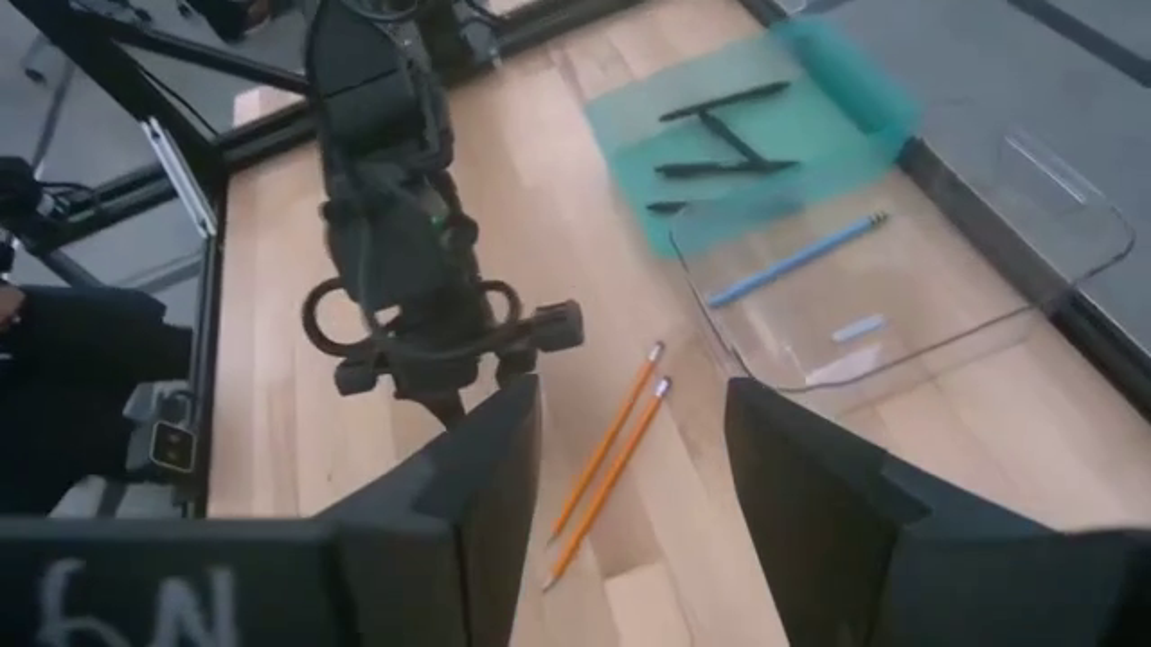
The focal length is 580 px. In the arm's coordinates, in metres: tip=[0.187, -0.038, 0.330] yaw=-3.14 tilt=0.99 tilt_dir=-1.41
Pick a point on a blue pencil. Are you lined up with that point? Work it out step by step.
Blue pencil: at (732, 293)
Where the gripper would land if lowered vertically: (711, 642)
Error right in the picture ≈ 0.053 m
Error up in the picture ≈ 0.268 m
Picture right, in the arm's axes = (cos(yaw), sin(yaw)) = (cos(-3.14), sin(-3.14)) = (-1.000, -0.002)
Picture up, in the arm's axes = (-sin(yaw), cos(yaw)) = (0.002, -1.000)
Move = error right × picture right + error up × picture up = 0.053 × (-1.000, -0.002) + 0.268 × (0.002, -1.000) = (-0.052, -0.268) m
New position = tip + move = (0.187, -0.038) + (-0.052, -0.268) = (0.135, -0.306) m
Distance to move = √((-0.052)² + (-0.268)²) = 0.273 m
Lined up (within 0.02 m)? 0.273 ≥ 0.02, so no
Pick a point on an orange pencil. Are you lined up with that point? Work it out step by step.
Orange pencil: at (666, 383)
Where the gripper would land if lowered vertically: (711, 642)
Error right in the picture ≈ -0.013 m
Error up in the picture ≈ 0.187 m
Picture right, in the arm's axes = (cos(yaw), sin(yaw)) = (cos(-3.14), sin(-3.14)) = (-1.000, -0.002)
Picture up, in the arm's axes = (-sin(yaw), cos(yaw)) = (0.002, -1.000)
Move = error right × picture right + error up × picture up = -0.013 × (-1.000, -0.002) + 0.187 × (0.002, -1.000) = (0.013, -0.187) m
New position = tip + move = (0.187, -0.038) + (0.013, -0.187) = (0.200, -0.225) m
Distance to move = √(0.013² + (-0.187)²) = 0.187 m
Lined up (within 0.02 m)? 0.187 ≥ 0.02, so no
